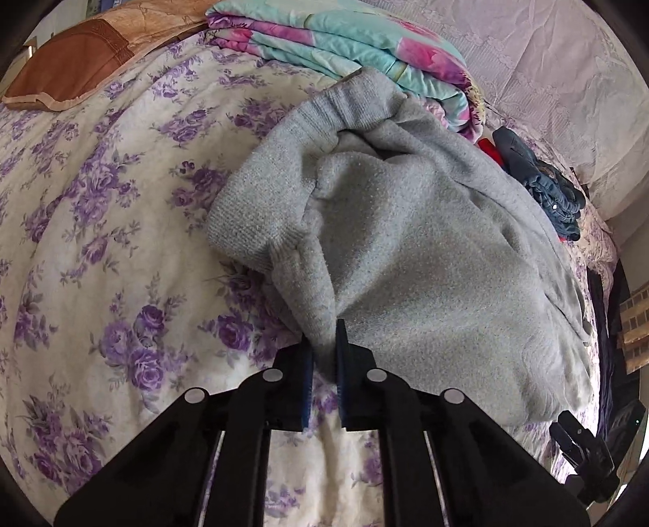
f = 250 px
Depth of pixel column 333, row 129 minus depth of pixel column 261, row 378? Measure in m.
0.086 meters

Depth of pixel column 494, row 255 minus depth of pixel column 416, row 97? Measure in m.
-0.097 meters

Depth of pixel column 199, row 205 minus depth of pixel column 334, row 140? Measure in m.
-0.027 meters

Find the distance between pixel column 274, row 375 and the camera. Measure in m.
0.077 meters

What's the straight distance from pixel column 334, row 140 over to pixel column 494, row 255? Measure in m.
0.146 meters

